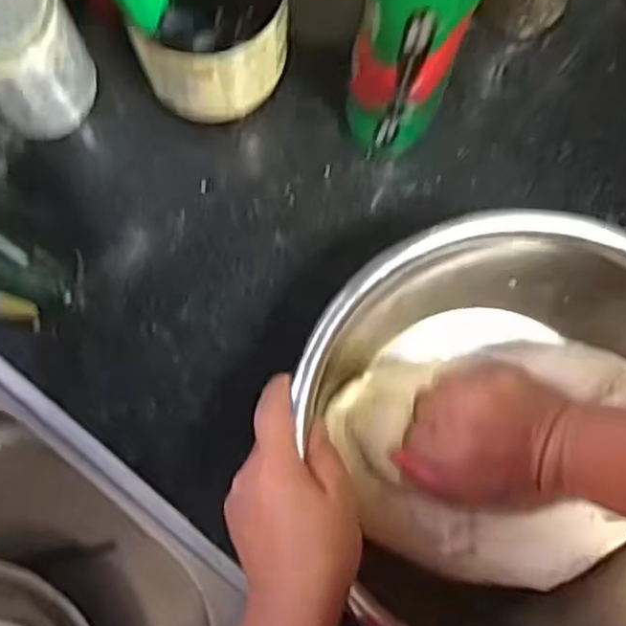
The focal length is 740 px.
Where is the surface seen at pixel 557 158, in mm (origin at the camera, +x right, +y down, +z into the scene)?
(179, -113, 570)

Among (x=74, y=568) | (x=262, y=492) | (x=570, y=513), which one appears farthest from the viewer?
(x=74, y=568)

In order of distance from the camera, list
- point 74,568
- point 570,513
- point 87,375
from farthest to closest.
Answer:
point 74,568 → point 87,375 → point 570,513

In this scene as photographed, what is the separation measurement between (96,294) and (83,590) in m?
0.337

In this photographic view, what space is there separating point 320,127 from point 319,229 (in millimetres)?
79

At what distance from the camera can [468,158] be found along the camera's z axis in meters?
0.566

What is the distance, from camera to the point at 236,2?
16.94 inches

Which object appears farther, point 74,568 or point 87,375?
point 74,568

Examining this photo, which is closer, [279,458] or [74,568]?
[279,458]

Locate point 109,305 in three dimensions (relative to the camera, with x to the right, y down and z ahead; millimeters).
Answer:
(-153, -5, 543)

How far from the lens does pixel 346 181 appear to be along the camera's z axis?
0.562 m

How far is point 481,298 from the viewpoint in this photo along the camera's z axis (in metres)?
0.525

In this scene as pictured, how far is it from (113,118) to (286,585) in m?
0.374

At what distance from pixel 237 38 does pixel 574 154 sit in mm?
271

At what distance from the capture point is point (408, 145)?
56.7cm

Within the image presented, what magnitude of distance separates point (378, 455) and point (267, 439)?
3.57 inches

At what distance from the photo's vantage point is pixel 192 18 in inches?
17.84

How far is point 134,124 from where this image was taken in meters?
0.558

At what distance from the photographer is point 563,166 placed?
568 mm

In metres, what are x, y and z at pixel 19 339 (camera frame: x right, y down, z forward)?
(-0.220, 0.020, 0.534)

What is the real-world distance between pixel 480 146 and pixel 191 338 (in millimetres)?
257

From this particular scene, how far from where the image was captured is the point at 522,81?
1.896 ft

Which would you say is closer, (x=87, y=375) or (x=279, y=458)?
(x=279, y=458)
